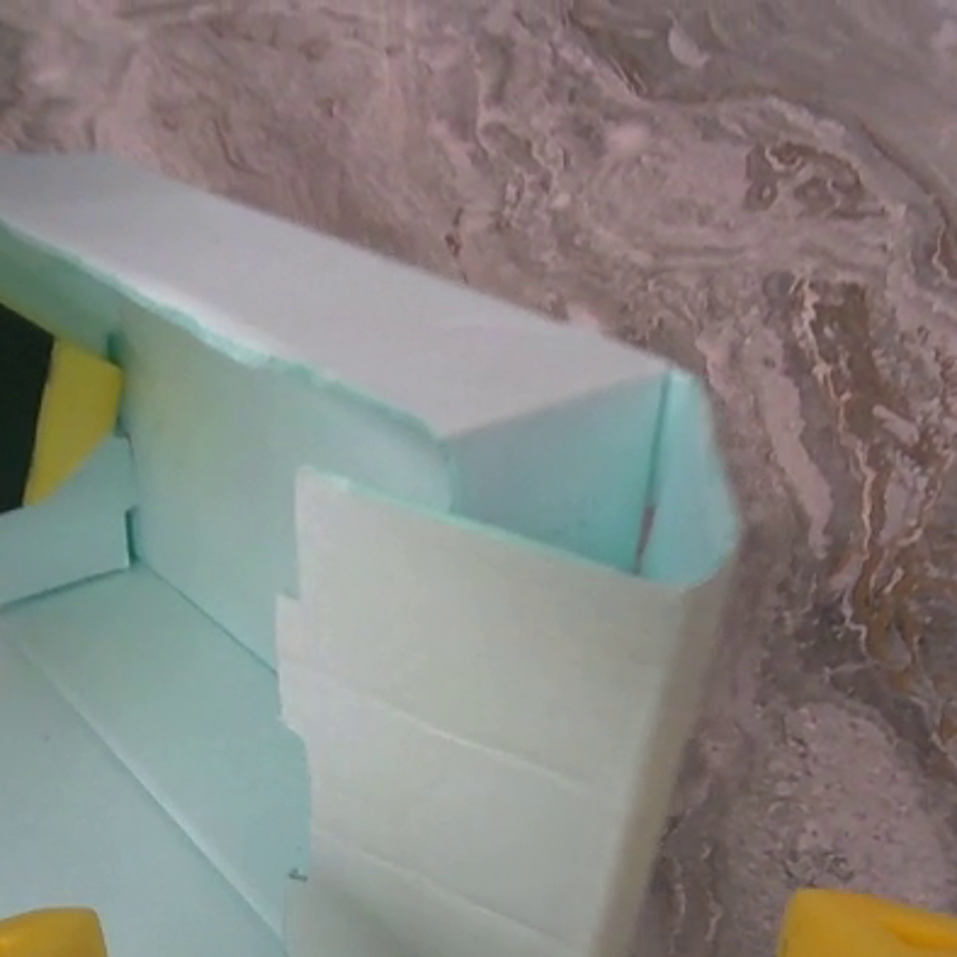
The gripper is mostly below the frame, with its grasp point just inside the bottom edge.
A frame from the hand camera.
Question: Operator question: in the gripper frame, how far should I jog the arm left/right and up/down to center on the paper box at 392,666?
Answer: left: 0.5 cm; up: 2.0 cm

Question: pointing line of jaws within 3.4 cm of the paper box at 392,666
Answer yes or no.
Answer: yes

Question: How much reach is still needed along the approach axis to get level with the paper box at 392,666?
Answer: 2.0 cm

